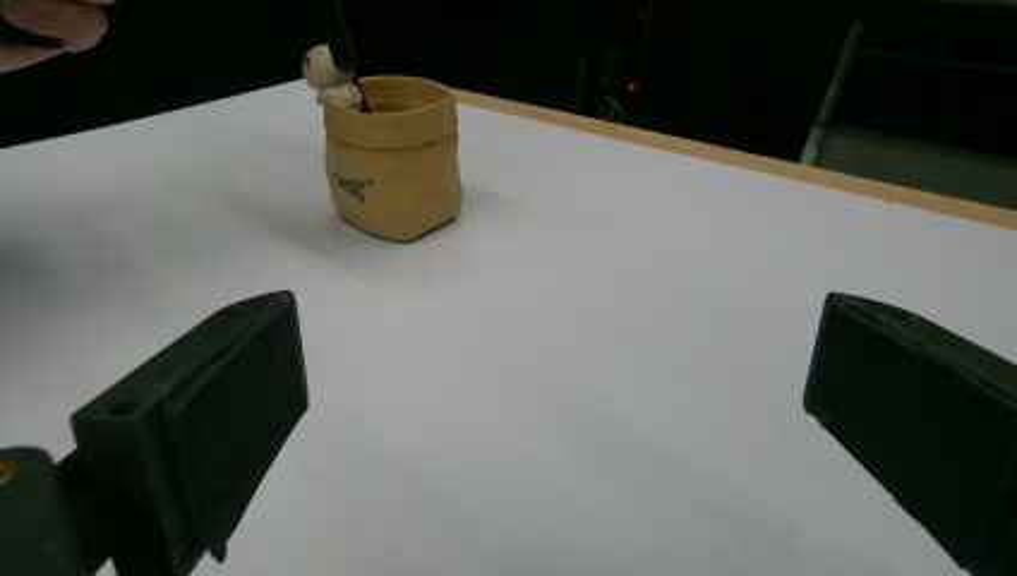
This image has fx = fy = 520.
Would you say the tan cup is wider than 3 cm? (yes/no) Yes
What depth does the camera see the tan cup at? [cm] 27.4 cm
